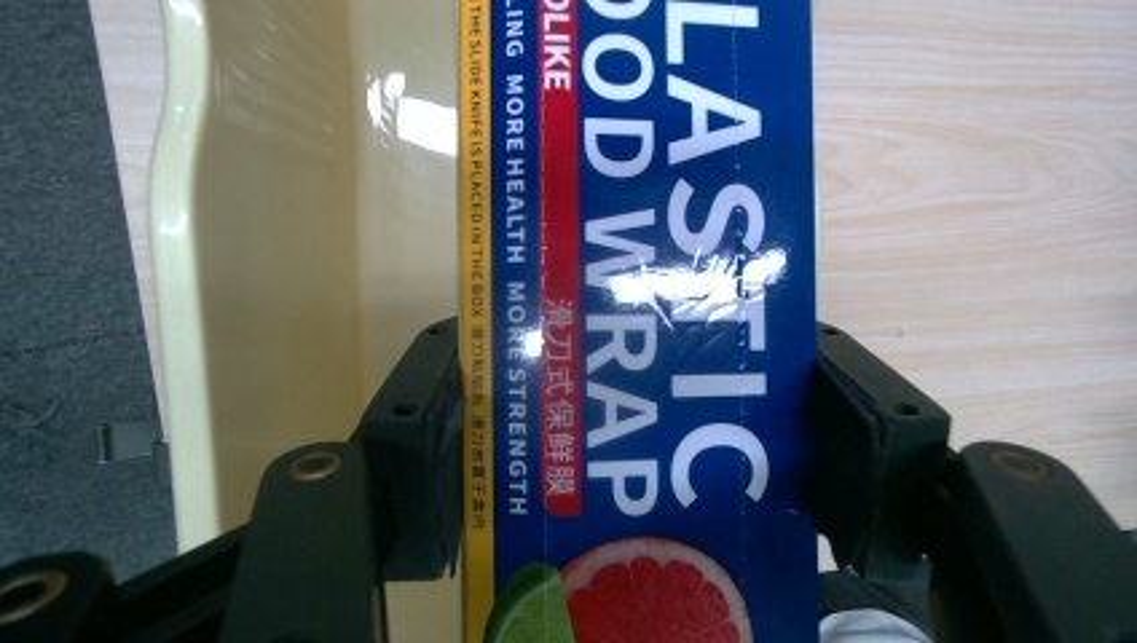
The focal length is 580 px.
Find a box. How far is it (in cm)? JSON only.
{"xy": [636, 100], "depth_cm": 8.6}
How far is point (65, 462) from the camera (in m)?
0.90
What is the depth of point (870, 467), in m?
0.07
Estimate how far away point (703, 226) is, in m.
0.09
